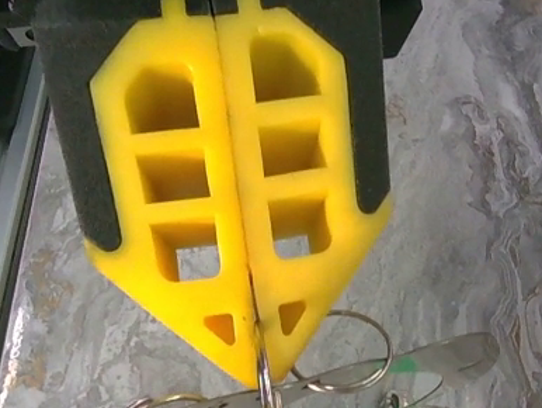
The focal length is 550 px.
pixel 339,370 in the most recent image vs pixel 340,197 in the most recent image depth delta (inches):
6.6
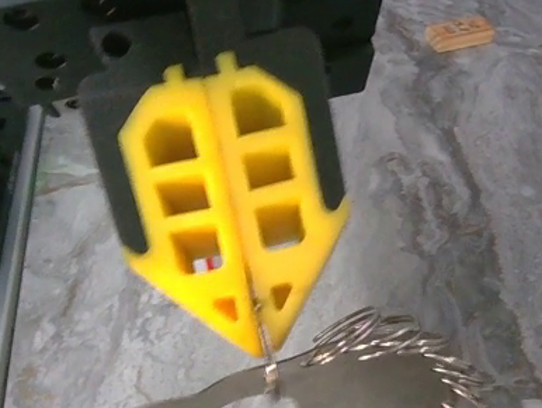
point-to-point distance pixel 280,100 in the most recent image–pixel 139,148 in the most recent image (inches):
1.2
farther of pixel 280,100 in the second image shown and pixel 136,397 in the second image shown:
pixel 136,397 in the second image shown
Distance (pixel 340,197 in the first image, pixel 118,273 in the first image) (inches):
1.5
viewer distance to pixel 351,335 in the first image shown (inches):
10.9
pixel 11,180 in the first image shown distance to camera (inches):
11.9
